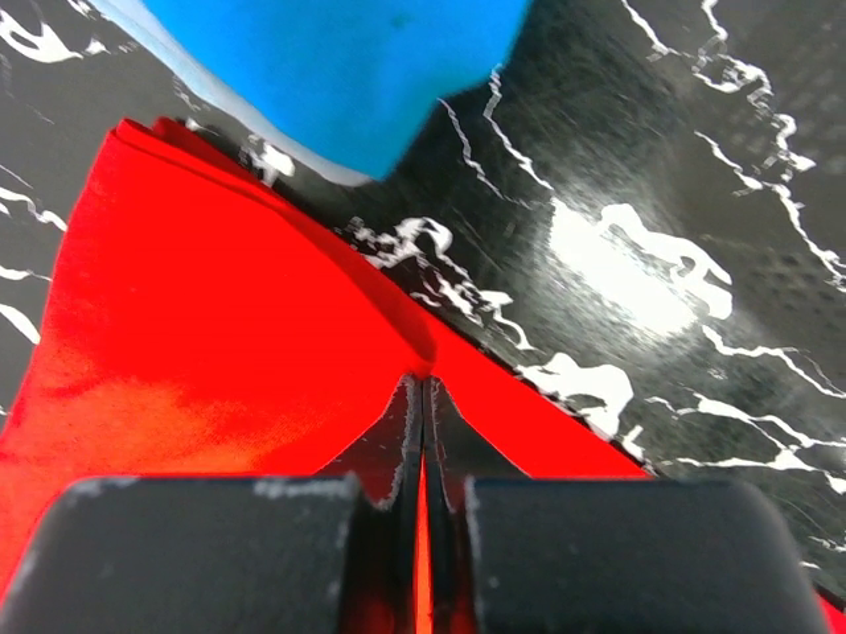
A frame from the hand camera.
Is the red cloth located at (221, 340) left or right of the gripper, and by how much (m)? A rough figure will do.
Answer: Left: 0.07 metres.
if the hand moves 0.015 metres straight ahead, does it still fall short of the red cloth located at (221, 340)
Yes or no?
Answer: Yes.
